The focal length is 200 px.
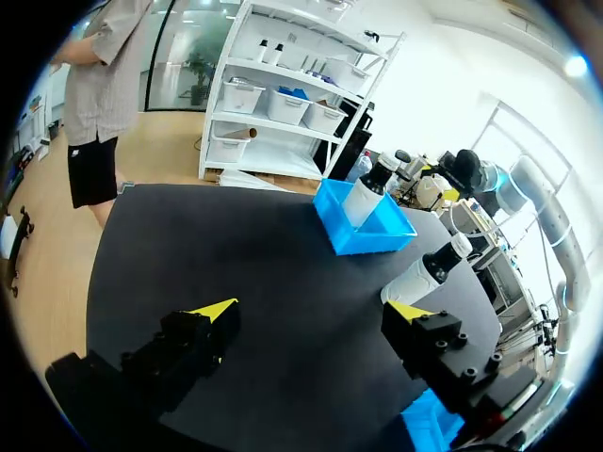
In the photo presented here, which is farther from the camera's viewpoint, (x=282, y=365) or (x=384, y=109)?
(x=384, y=109)

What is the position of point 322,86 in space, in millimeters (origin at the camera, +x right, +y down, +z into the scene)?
(89, -1042, 1162)

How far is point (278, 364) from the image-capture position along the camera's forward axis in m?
0.216

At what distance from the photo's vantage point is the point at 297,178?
6.242 ft

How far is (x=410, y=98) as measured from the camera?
5.791 ft

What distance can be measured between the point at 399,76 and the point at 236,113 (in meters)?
1.803

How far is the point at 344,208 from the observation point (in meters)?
0.420

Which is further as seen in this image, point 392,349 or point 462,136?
point 462,136

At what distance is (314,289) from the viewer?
32.3 centimetres

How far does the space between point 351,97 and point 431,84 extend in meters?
1.433

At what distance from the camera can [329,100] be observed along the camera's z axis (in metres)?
1.610

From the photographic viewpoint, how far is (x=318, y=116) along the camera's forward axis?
1.338 m

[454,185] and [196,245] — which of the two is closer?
[196,245]

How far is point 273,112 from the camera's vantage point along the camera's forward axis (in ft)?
4.052

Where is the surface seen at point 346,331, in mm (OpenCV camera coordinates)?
(58, 166, 289)

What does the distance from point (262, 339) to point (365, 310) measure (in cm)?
19.2

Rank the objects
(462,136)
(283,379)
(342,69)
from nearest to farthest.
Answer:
(283,379) < (342,69) < (462,136)

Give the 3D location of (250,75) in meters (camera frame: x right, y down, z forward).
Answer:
(-0.508, -1.301, 1.243)

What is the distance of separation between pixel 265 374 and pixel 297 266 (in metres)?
0.190

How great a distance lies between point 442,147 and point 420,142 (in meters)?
0.475

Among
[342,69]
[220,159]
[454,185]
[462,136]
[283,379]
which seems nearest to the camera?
[283,379]

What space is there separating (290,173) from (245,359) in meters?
1.641

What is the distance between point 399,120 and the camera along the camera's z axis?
198.6cm
